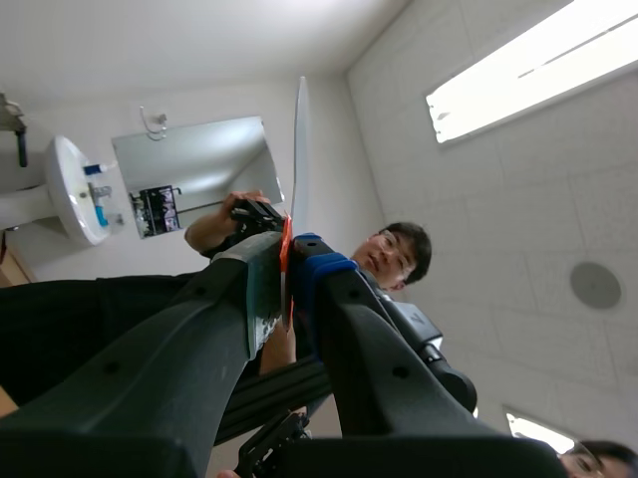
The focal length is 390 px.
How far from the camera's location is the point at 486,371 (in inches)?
84.15

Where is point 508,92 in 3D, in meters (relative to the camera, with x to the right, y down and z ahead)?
(0.730, -0.575, 1.537)

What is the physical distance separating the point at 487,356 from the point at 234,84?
2.187m

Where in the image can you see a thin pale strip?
[299,139]

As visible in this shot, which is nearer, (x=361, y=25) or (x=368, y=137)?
(x=361, y=25)

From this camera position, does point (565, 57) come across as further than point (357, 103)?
No

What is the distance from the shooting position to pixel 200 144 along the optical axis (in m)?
2.494

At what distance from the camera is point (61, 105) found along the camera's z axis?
7.123 ft

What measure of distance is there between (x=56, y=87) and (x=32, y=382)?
185.8cm

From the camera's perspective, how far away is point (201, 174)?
2530 millimetres

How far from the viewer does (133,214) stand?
90.91 inches

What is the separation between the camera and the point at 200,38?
72.41 inches

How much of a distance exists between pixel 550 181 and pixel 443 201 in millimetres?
666

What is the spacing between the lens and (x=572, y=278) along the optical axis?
59.53 inches

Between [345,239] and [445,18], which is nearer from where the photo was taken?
[445,18]

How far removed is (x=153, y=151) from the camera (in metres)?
2.407

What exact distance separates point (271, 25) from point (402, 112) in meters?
0.844

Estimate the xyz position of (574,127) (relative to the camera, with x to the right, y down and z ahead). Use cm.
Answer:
(86.7, -37.8, 134.1)
